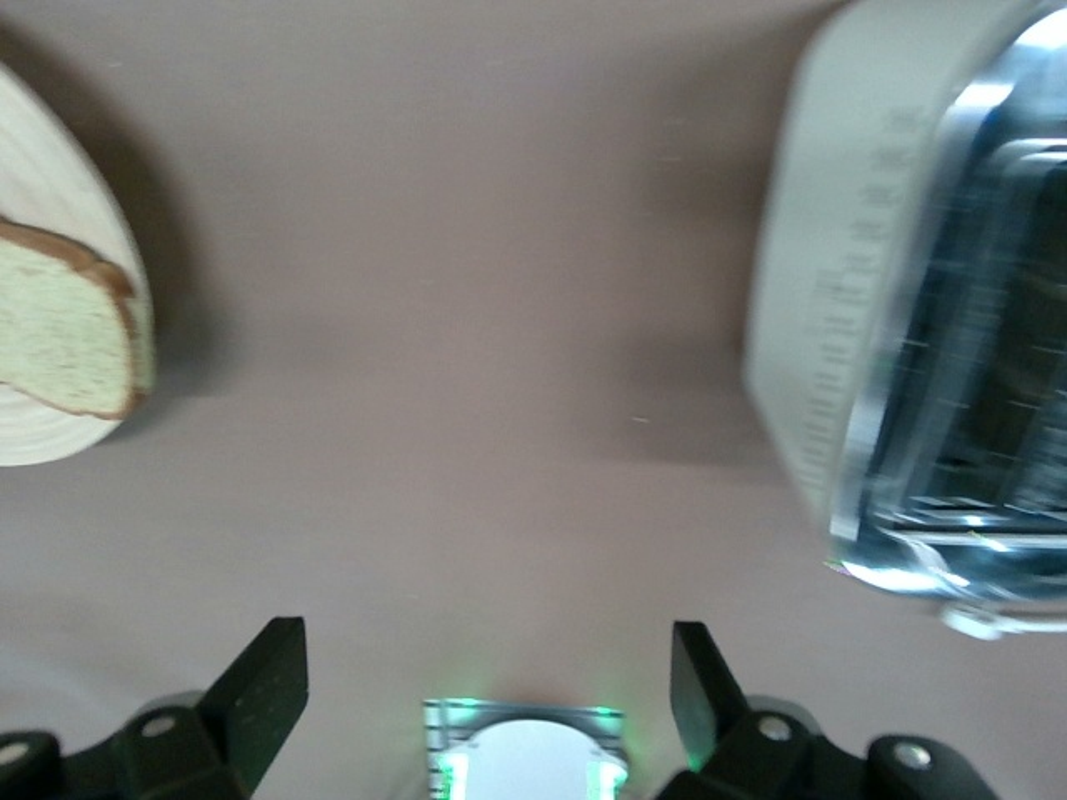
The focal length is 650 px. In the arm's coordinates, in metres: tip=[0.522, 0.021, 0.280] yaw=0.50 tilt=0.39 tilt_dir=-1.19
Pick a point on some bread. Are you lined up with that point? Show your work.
Bread: pixel (69, 332)
Going straight down, the gripper lands at: (536, 281)
Error right in the picture ≈ -0.297 m
Error up in the picture ≈ -0.022 m
Picture right, in the arm's axes = (cos(yaw), sin(yaw)) = (cos(0.50), sin(0.50)) = (0.878, 0.479)
Picture up, in the arm's axes = (-sin(yaw), cos(yaw)) = (-0.479, 0.878)
Move = error right × picture right + error up × picture up = -0.297 × (0.878, 0.479) + (-0.022) × (-0.479, 0.878) = (-0.250, -0.162) m
Target = tip + move = (0.522, 0.021) + (-0.250, -0.162) = (0.272, -0.141) m
Length of the move = √((-0.250)² + (-0.162)²) = 0.298 m
Lined up (within 0.02 m)? 0.298 ≥ 0.02, so no
